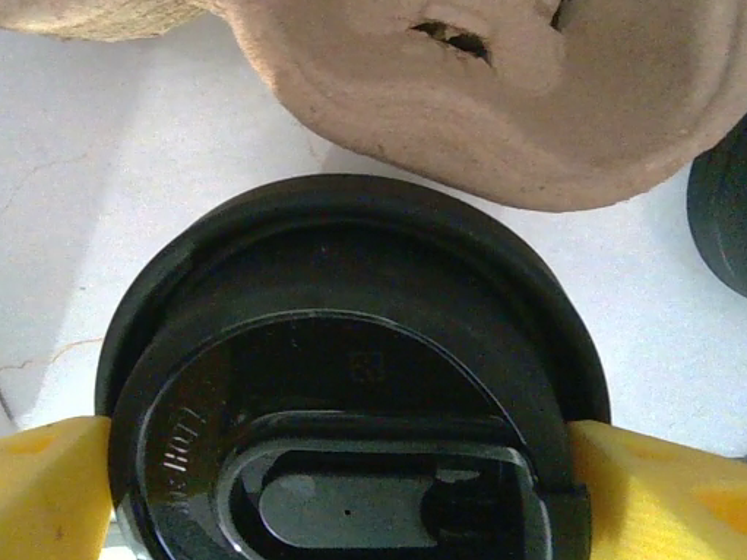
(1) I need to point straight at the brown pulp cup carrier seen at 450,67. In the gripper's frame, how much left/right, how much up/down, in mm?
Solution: The in-plane displacement from the gripper axis to the brown pulp cup carrier seen at 450,67 amounts to 24 mm to the right and 50 mm up.
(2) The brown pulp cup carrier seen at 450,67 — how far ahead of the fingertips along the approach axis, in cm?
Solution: 5.8 cm.
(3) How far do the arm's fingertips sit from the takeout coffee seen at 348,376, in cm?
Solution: Around 2.0 cm to the takeout coffee seen at 348,376.
